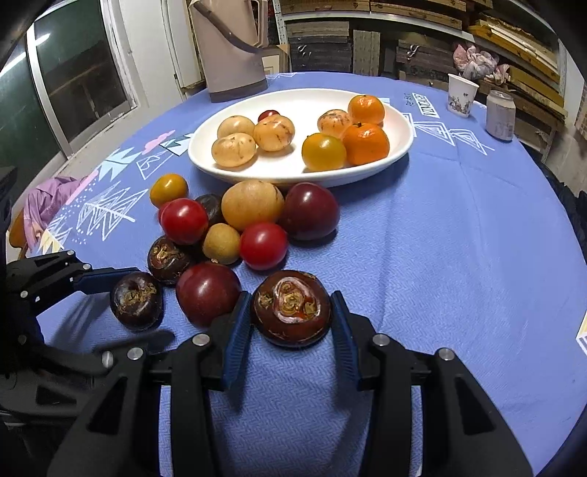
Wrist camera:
The estimated depth of the surface at [372, 150] from the camera is 17.2 cm.
From the lens, the dark plum seen at [207, 293] is about 10.6 cm away.
Measured point to point, the dark plum seen at [207, 293] and the surface at [447, 261] are 15.7 cm apart.
